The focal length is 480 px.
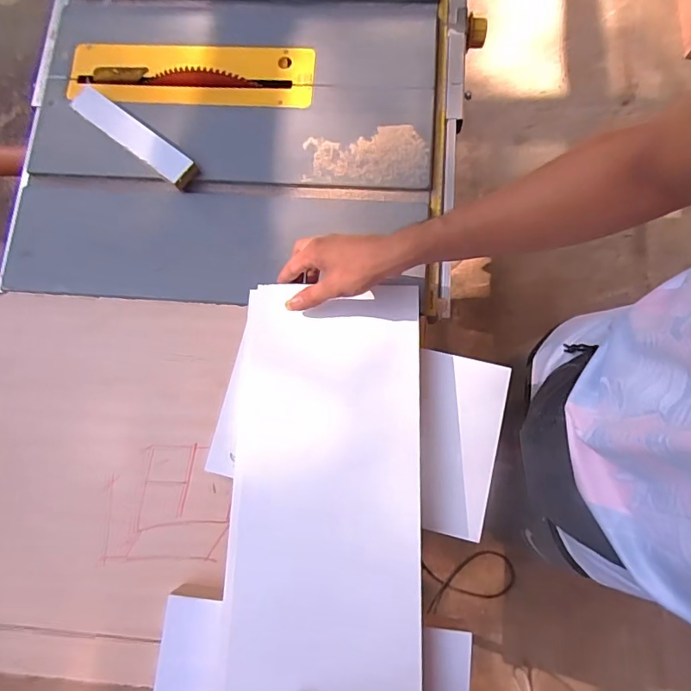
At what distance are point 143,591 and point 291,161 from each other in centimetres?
56.7

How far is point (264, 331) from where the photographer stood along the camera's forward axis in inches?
21.92

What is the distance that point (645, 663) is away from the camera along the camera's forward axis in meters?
1.175

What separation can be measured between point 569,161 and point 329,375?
31.1 cm

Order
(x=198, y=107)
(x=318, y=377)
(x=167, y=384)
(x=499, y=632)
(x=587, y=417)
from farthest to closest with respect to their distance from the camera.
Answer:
(x=499, y=632) → (x=198, y=107) → (x=167, y=384) → (x=318, y=377) → (x=587, y=417)

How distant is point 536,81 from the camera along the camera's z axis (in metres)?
1.492

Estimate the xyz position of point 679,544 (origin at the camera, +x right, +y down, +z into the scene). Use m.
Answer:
(0.241, 0.144, 0.350)

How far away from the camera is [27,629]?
1.835ft

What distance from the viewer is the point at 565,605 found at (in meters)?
1.246

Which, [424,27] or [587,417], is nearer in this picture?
[587,417]

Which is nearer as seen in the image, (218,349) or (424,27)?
(218,349)

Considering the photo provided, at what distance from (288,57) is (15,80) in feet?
4.871

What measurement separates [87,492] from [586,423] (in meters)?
0.563

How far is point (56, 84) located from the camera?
0.689 metres

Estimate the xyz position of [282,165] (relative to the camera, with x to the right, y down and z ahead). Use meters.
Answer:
(-0.086, -0.244, 0.658)

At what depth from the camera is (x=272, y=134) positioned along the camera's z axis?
0.665 meters

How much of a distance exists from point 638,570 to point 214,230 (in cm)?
59.7

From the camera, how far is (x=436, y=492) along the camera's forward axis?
55.3 cm

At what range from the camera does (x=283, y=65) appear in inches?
26.89

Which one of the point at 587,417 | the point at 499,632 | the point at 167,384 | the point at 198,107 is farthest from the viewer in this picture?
the point at 499,632

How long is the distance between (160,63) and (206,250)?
27.8cm

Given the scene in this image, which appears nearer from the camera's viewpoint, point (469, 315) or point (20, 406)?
point (20, 406)

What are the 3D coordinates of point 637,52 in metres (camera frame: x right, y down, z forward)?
(0.852, -0.854, 1.413)
